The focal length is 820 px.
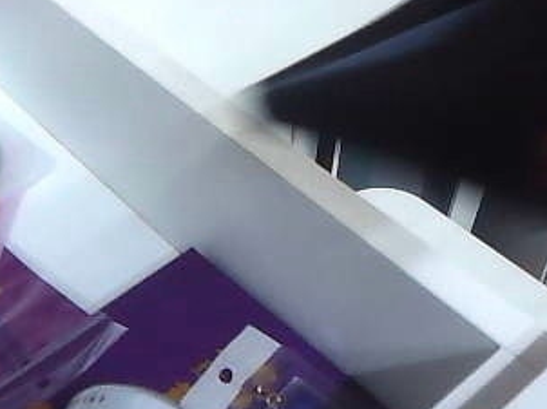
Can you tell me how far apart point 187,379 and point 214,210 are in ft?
0.274

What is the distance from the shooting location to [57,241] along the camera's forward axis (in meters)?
0.452

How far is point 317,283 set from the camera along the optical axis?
1.195 feet

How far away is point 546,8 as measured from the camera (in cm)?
19.6

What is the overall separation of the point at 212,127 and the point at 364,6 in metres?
0.369

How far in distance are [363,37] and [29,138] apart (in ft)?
1.121

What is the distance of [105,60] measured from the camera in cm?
41.6

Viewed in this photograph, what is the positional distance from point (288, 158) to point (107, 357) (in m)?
0.127

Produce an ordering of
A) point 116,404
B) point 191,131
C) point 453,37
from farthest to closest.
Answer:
1. point 191,131
2. point 116,404
3. point 453,37

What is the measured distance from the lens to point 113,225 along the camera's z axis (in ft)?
1.524

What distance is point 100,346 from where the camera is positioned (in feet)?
1.257

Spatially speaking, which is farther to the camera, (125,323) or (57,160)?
(57,160)

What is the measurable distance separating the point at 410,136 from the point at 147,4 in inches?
13.47

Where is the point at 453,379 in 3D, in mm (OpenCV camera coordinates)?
(69, 68, 324)

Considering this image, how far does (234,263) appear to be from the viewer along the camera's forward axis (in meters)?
0.410

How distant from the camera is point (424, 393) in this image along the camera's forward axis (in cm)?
34.1

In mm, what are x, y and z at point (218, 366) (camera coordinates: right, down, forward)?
(-26, 75, 378)

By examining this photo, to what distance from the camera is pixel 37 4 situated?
1.459ft

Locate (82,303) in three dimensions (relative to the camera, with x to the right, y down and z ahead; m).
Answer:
(-0.100, 0.052, 0.422)

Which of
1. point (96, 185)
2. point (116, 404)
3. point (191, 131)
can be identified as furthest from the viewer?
point (96, 185)

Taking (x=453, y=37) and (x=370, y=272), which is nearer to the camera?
(x=453, y=37)

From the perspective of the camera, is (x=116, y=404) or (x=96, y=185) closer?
(x=116, y=404)

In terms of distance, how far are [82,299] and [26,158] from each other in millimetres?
122
